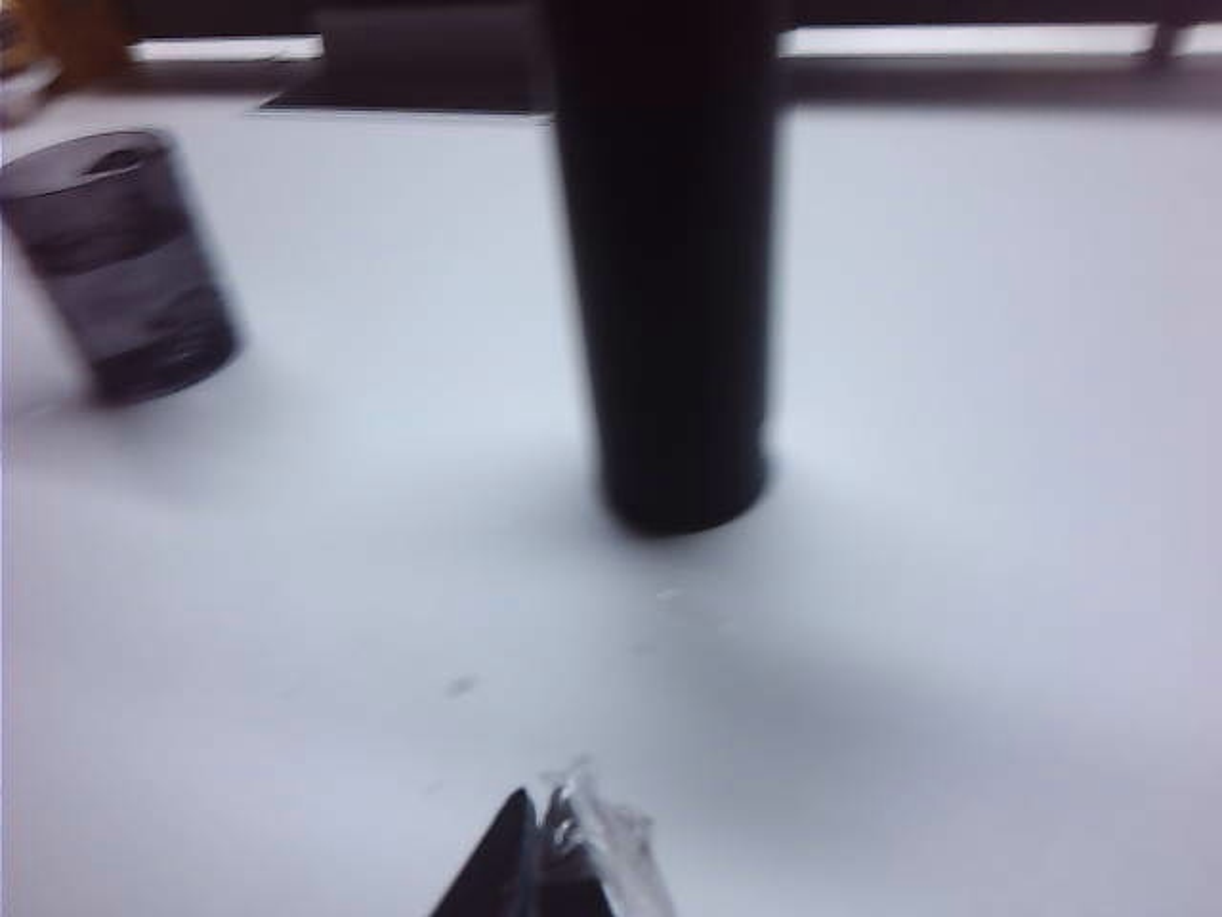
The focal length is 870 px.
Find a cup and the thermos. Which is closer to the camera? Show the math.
Cup: at (125, 258), depth: about 36.5 cm
Thermos: at (671, 266), depth: about 23.2 cm
Compare the depths: 23.2 < 36.5
Closer: thermos
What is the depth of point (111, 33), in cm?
90.9
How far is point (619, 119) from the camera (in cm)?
20.8
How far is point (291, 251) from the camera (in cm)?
50.5
